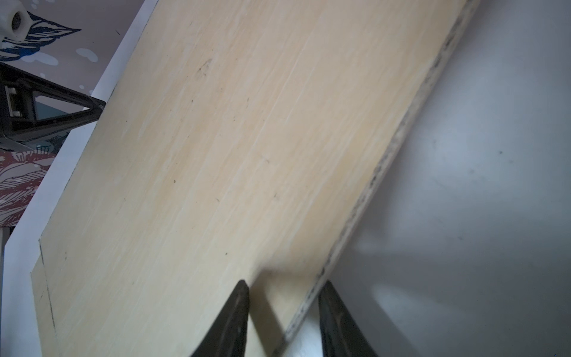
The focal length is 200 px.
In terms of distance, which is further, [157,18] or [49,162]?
[49,162]

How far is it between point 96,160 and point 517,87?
1.109 feet

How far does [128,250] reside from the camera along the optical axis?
15.4cm

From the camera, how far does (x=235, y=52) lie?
13.9 cm

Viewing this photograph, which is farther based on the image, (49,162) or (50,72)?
(49,162)

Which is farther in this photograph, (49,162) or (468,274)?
(49,162)

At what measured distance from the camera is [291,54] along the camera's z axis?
113 mm

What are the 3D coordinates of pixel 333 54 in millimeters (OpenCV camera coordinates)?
(25, -56, 99)

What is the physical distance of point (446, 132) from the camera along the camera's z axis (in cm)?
9.1

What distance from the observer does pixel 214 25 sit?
0.16 meters

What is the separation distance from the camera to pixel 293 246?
3.58 inches

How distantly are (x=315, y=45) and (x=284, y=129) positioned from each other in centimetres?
4.5

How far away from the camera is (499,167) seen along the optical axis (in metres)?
0.08

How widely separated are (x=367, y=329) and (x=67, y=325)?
0.836ft

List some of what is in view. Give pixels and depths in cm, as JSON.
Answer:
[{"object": "board", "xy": [216, 154], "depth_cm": 12.7}]

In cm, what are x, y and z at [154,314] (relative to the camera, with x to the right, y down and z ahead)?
(-8.0, 8.0, 12.4)

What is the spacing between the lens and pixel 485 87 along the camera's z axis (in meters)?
0.09

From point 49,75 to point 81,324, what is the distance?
40.4 centimetres
